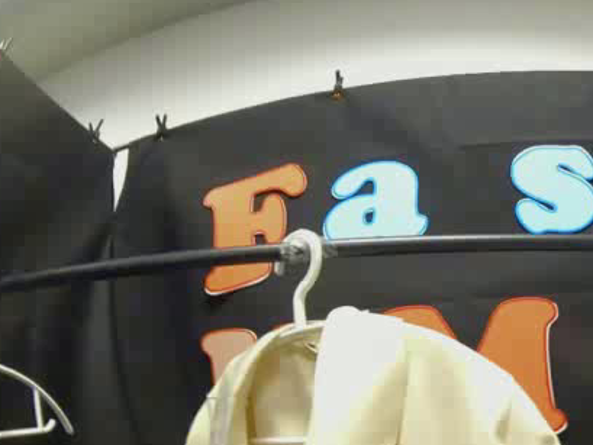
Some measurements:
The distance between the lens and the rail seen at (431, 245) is 16.8 in.
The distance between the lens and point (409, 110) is 47.8 in.
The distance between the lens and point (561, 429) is 27.9 in.
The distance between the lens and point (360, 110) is 49.9 in.
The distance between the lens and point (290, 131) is 51.8 in.
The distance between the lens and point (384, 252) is 17.1 in.
